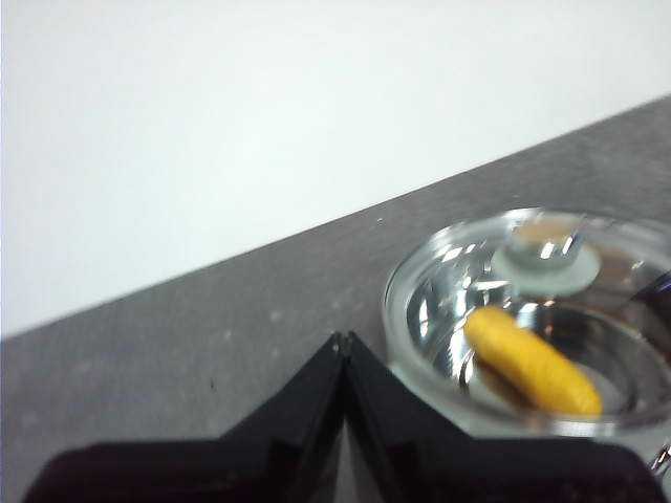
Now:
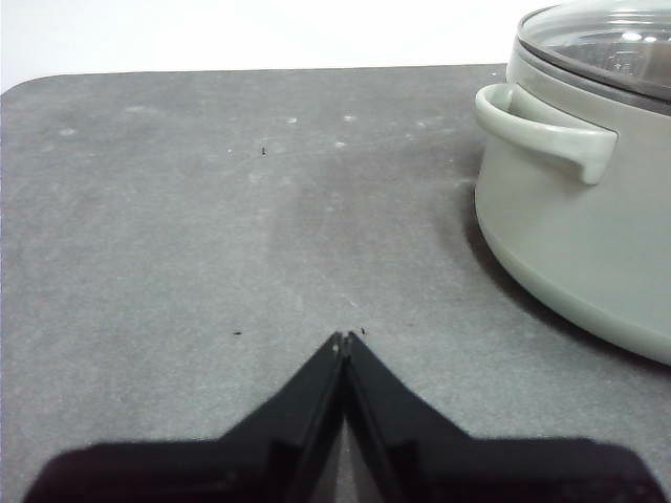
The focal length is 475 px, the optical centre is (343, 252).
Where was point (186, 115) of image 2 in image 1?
[129, 368]
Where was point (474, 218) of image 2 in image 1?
hidden
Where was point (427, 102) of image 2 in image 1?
[330, 278]
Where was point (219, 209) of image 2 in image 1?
hidden
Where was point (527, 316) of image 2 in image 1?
out of view
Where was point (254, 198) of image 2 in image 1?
hidden
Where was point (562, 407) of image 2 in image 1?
out of view
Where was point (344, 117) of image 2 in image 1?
[267, 322]
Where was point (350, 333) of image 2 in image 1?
on the gripper
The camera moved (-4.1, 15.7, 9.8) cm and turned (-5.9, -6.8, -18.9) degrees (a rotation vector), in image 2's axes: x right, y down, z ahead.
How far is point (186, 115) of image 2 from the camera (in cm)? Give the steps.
In image 1: (129, 368)
Lens distortion: small
Without the rotation = (129, 368) rotated by (5.9, 6.8, 18.9) degrees = (179, 252)
Parallax in y = 252 - 115 = 137 px
Pixels from centre = 252 - 252 = 0 px
Depth = (focal length * move down - pixels from centre * move ahead) / parallax = (475 * 15.7 - 0 * 9.8) / 137 = (7457.5 - 0) / 137 = 7457.5 / 137 = 54.4 cm
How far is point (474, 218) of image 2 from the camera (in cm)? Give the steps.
In image 1: hidden, so can't triangulate
Estimated depth ≈ 36.8 cm
